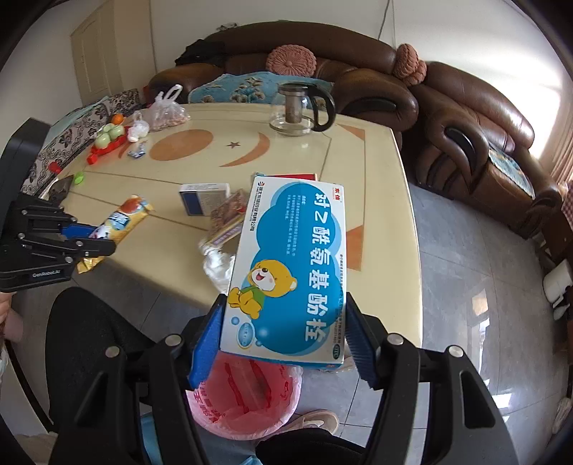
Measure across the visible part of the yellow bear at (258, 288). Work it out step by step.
Physical span ≈ 3.3 cm
Endpoints: (235, 307), (286, 267)
Span in the image = sqrt((286 - 235)^2 + (307 - 267)^2) = 65 px
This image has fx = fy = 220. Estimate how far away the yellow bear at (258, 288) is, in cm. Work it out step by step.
Depth = focal length * physical span / span in the image = 220 * 3.3 / 65 = 11.2 cm
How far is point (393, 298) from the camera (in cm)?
29.2
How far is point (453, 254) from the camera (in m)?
0.912
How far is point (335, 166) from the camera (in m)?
0.488
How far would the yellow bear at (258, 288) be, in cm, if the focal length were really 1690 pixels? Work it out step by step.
Depth = focal length * physical span / span in the image = 1690 * 3.3 / 65 = 85.8 cm
